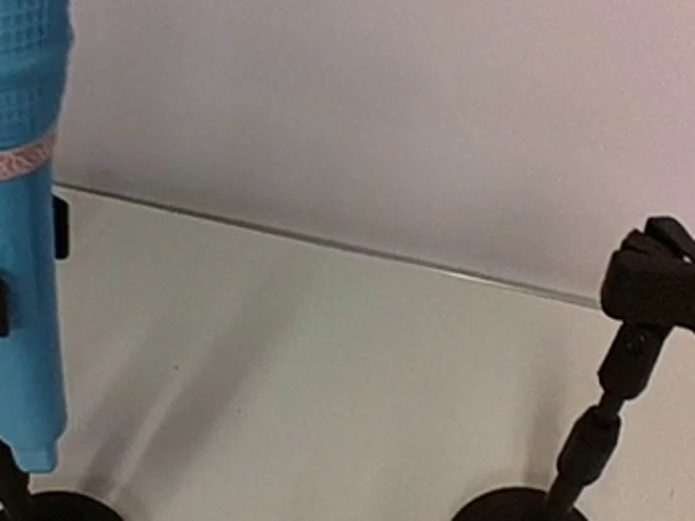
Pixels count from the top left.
distant one of the empty stand at [598, 438], the spot at [408, 248]: spot at [408, 248]
the spot at [260, 56] camera distance (millimetres): 600
the spot at [162, 374] z distance from camera (millimetres): 510
